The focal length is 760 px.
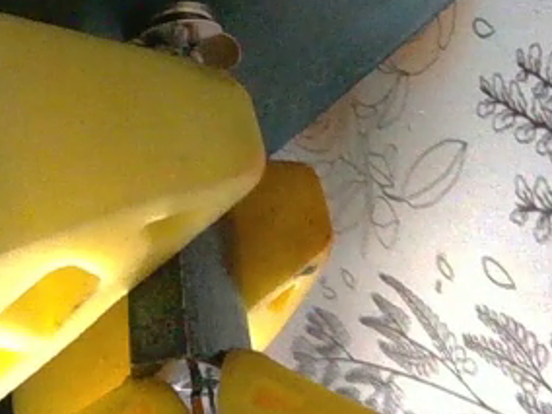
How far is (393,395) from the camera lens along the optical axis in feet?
0.501

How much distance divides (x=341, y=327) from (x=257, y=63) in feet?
0.234

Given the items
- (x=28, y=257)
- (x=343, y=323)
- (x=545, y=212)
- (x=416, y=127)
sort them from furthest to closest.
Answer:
(x=343, y=323)
(x=416, y=127)
(x=545, y=212)
(x=28, y=257)

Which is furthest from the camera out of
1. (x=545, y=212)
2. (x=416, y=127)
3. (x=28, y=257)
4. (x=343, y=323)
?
(x=343, y=323)

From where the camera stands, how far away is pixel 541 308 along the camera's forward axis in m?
0.113

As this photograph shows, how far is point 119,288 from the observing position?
8.7 centimetres

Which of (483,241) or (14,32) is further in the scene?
(483,241)

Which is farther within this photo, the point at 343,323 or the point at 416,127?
the point at 343,323

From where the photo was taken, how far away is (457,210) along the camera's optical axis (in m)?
0.127

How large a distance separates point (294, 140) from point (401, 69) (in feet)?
0.158

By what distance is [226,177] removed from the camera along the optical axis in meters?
0.085

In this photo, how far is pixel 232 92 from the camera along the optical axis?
0.090 m

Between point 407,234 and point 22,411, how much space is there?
0.072 metres

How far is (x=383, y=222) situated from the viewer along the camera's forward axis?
0.488ft

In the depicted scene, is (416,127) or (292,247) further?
(416,127)

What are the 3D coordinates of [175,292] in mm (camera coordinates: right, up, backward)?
(-12, -10, -89)

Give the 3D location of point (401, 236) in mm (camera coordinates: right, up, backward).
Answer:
(23, -5, -144)

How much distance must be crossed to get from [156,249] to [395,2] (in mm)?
54

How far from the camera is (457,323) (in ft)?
0.431

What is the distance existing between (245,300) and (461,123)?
45 millimetres

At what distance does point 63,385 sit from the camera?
0.343 feet

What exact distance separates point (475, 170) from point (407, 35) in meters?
0.024

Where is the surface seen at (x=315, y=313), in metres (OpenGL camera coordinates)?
(0.009, -0.024, -0.181)
